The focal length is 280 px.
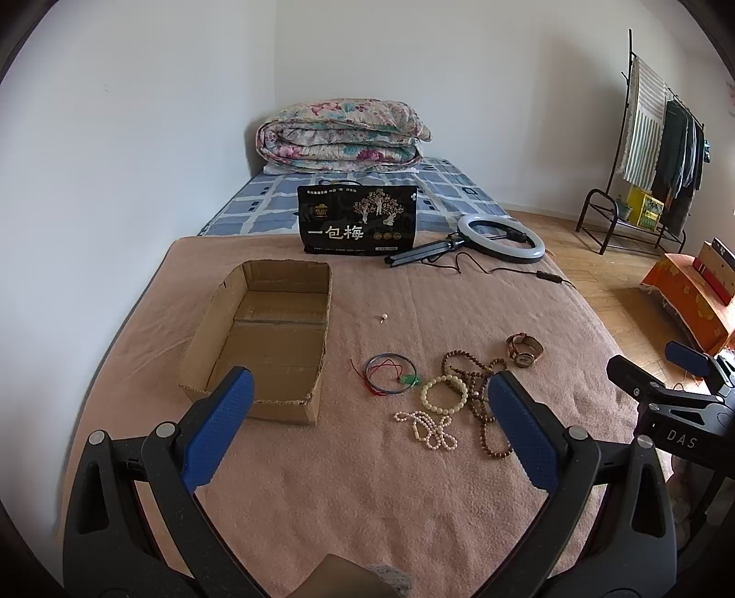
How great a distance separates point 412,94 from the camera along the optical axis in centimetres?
133.8

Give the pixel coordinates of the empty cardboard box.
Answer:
[271,341]

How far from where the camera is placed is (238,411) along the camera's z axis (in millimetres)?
92

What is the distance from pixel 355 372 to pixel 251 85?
4.115 ft

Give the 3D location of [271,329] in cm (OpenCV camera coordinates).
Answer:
(-14.9, 5.9, 41.7)

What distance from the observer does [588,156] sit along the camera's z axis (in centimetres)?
149.6

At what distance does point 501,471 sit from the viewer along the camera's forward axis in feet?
0.84

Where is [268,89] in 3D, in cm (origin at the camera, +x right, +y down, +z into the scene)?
(-52.2, -105.4, 114.7)

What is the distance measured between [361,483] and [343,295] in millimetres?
316

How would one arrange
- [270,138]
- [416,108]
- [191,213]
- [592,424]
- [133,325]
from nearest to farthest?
[592,424] < [133,325] < [191,213] < [270,138] < [416,108]

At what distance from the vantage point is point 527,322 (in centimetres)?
45.7

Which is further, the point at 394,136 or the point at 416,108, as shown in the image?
the point at 416,108

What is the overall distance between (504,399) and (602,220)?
8.692ft

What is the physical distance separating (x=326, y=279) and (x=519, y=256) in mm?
452

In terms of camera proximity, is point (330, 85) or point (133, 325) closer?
point (133, 325)

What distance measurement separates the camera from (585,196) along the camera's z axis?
170.1 centimetres

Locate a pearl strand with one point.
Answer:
(427, 428)

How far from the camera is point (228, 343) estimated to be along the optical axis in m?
0.39

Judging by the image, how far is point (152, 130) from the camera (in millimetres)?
421
